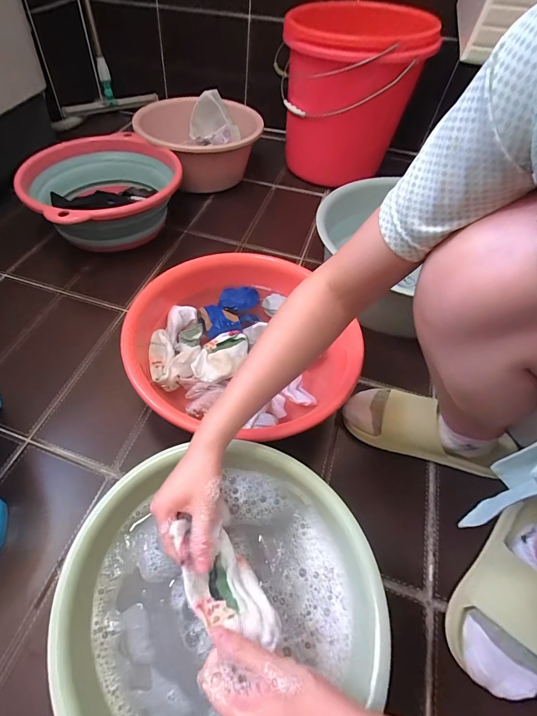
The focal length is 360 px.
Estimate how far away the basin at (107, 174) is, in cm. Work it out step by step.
Edges: (13, 183), (181, 183)
Real size: about 39.5 cm
Size in the image = 181 - 13 = 168 px
Distance = focal length * real size / size in the image = 360 * 39.5 / 168 = 84.6 cm
